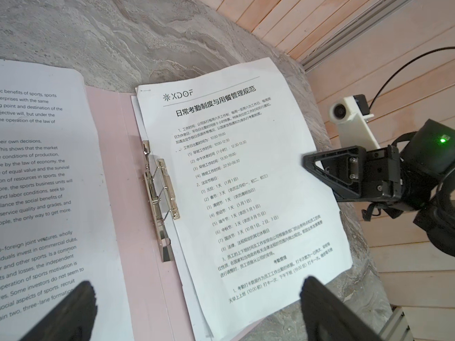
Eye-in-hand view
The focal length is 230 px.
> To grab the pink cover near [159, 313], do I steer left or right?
Left for the pink cover.
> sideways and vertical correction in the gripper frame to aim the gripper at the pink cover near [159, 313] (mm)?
The gripper should go 37 millimetres to the left and 150 millimetres down.
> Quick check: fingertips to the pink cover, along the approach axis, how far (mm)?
85 millimetres more.
